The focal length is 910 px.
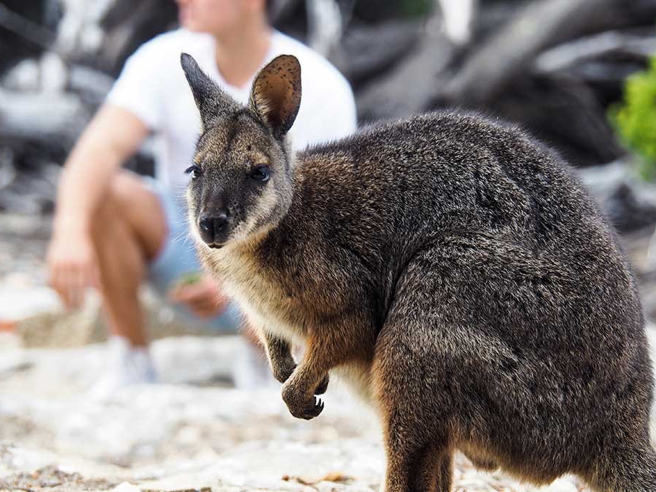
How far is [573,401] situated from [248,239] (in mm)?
1178

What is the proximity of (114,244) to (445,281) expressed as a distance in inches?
145

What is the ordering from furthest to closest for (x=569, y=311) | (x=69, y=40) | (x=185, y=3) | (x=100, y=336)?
(x=69, y=40), (x=100, y=336), (x=185, y=3), (x=569, y=311)

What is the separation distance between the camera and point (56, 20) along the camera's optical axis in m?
10.6

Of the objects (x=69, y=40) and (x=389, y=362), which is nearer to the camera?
(x=389, y=362)

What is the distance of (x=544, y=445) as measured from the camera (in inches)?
111

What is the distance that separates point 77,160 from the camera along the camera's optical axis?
18.2 feet

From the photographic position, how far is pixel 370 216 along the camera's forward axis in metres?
3.17

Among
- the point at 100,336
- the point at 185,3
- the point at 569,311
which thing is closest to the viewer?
the point at 569,311

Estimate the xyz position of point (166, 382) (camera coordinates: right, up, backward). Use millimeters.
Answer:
(-1149, -972, -6547)

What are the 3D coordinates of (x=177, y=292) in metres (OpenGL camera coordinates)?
(-0.98, -0.30, -5.95)

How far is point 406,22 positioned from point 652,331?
18.5ft

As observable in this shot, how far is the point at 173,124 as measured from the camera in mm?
5730

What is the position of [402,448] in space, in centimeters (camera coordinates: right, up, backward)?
(23, -63, -285)

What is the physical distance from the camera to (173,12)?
10.3 m

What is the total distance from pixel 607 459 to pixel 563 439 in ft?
0.56

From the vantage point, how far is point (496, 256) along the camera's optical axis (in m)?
2.92

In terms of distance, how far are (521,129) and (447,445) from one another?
1.27 m

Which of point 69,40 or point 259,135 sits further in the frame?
point 69,40

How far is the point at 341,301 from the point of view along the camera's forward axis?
3.07 m

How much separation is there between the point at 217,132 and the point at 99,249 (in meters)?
3.19

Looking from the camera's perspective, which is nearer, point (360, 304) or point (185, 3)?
point (360, 304)

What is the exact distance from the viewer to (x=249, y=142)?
310 cm
